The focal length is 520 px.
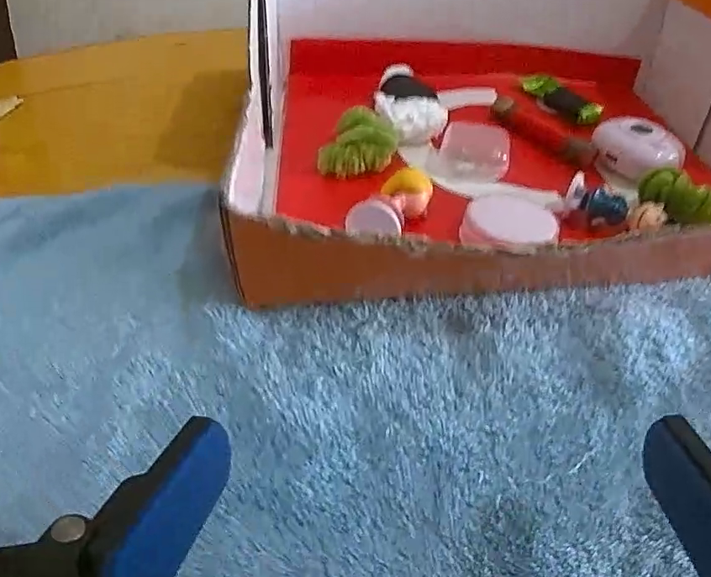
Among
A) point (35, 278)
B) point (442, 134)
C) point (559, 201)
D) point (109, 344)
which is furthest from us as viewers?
point (442, 134)

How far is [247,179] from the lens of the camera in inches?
7.40

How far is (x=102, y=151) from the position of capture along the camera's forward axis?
0.275 metres

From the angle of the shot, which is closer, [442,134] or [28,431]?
[28,431]

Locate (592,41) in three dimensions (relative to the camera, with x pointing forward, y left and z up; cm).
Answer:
(30.5, -16.1, 17.5)

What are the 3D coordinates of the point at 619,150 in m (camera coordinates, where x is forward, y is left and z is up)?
(0.233, -0.134, 0.071)

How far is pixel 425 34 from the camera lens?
0.993 ft

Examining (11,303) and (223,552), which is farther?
(11,303)

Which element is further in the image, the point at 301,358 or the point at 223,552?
the point at 301,358

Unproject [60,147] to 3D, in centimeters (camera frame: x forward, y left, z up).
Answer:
(28.2, 19.1, 8.6)

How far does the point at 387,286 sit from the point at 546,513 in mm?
89

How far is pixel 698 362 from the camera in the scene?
0.165 m

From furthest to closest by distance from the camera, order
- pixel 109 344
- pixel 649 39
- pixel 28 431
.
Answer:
pixel 649 39 → pixel 109 344 → pixel 28 431

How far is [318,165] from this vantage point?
235mm

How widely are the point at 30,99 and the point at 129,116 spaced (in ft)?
0.421

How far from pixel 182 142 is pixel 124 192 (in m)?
0.060

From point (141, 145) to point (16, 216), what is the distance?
0.087 meters

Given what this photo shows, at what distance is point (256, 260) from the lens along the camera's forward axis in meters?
0.165

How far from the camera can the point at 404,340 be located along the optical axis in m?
0.176

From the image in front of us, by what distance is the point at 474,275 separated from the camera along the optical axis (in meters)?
0.166

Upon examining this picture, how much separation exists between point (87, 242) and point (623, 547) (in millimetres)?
236

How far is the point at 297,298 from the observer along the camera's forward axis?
0.181 meters

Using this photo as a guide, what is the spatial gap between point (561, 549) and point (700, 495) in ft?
0.208
